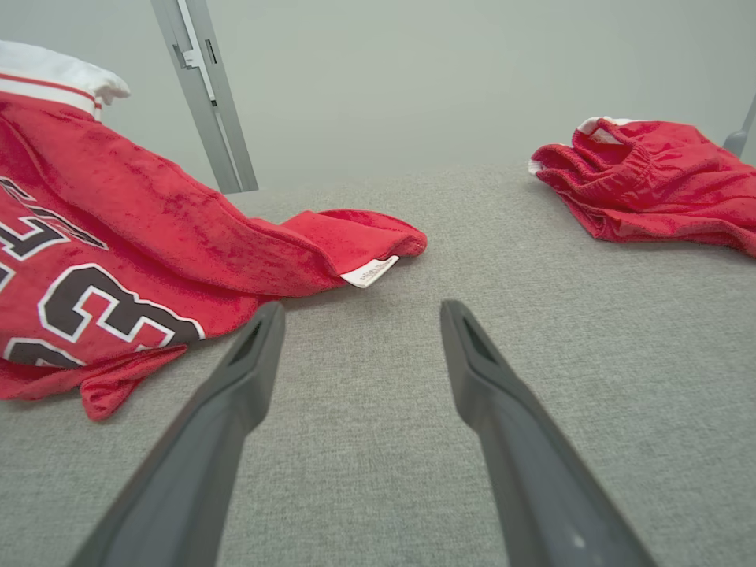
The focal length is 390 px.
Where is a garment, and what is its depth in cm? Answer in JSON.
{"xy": [66, 258], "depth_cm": 20.4}
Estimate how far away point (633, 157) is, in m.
0.26
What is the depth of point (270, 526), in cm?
15.7
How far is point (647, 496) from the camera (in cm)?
14.7
